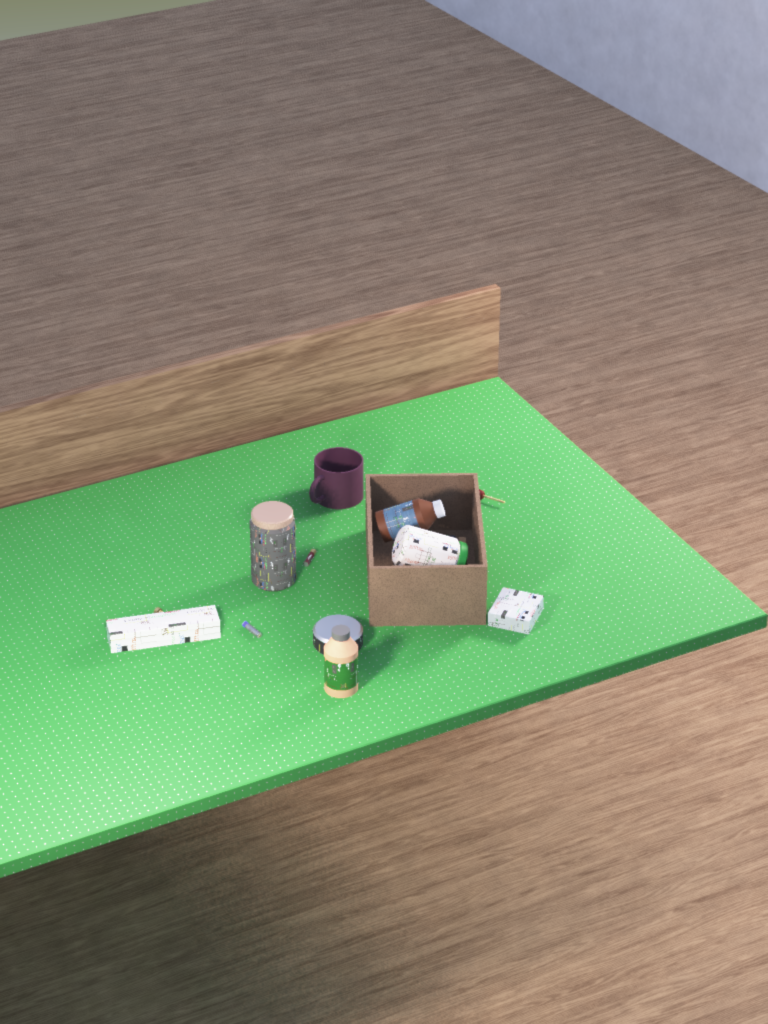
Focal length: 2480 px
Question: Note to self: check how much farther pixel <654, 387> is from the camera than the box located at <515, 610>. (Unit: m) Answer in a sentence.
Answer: The distance from the camera to pixel <654, 387> exceeds that to the box located at <515, 610> by 2.30 meters.

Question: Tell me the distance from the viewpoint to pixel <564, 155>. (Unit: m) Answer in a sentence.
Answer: The depth at pixel <564, 155> is 7.75 meters.

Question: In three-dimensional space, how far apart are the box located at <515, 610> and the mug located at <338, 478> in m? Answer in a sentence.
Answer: A straight line from the box located at <515, 610> to the mug located at <338, 478> would be 0.48 meters long.

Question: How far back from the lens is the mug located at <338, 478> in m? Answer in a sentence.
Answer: The estimated depth of the mug located at <338, 478> from the camera is 4.52 meters.

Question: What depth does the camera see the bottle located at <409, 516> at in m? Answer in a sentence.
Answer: The bottle located at <409, 516> lies at roughly 4.29 meters from the camera.

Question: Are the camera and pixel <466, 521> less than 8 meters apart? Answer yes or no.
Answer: yes

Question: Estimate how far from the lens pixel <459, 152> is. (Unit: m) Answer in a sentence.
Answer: Pixel <459, 152> sits 7.76 meters from the camera.

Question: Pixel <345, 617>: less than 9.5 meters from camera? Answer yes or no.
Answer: yes

